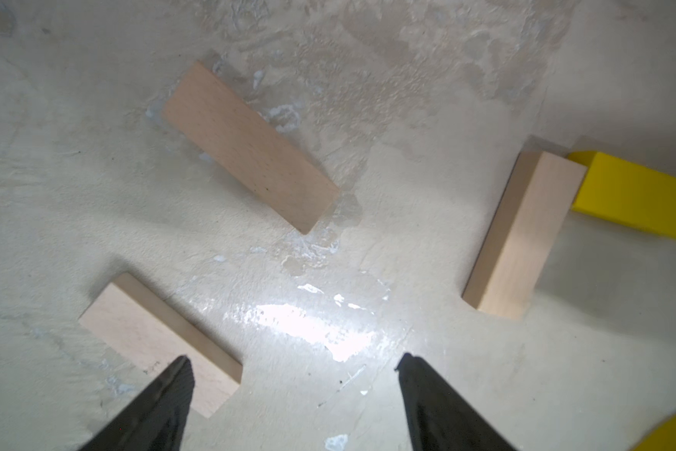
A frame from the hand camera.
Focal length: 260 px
Taken left-right from the claw, the wooden bar at (545, 179) is located 13.0 cm to the right.
Along the tool axis, the wooden bar at (545, 179) sits beyond the tool tip by 7.2 cm.
In the camera picture, the jaws need to travel toward the wooden bar at (545, 179) by going up.
